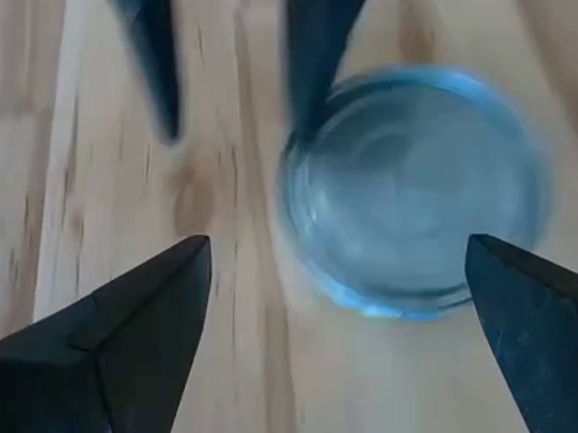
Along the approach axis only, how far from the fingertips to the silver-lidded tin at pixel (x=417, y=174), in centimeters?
5.2 centimeters.
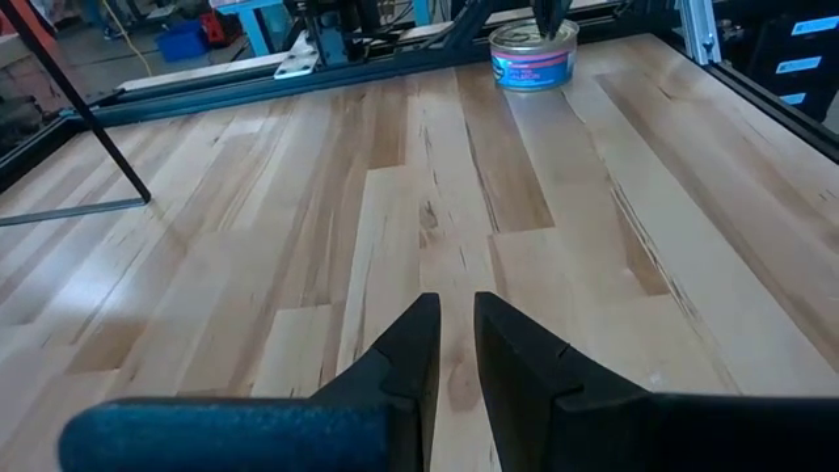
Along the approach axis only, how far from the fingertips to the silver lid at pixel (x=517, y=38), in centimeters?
36.4 centimeters.
